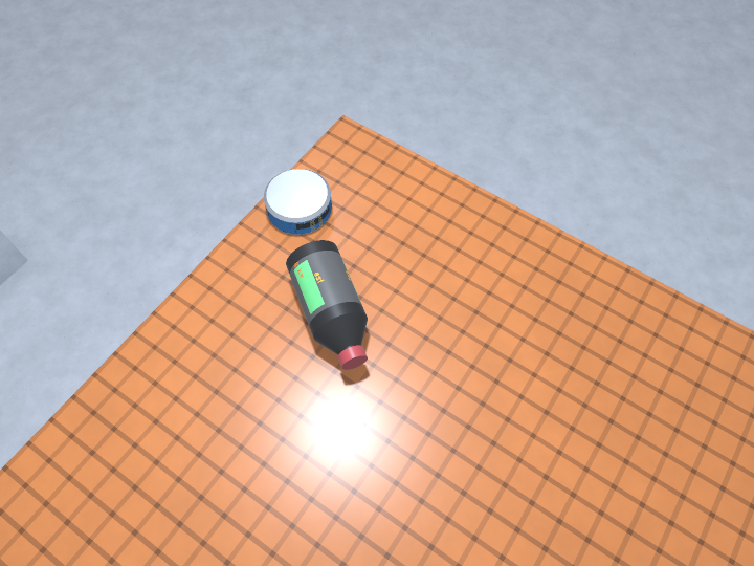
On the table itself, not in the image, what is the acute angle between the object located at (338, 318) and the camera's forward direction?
Roughly 22 degrees.

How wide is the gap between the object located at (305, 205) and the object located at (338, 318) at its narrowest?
Roughly 5.3 centimeters.

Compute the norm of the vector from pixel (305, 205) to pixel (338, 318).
Roughly 17.8 centimeters.

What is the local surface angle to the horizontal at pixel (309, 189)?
Roughly 0 degrees.

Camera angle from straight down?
Roughly 29 degrees.

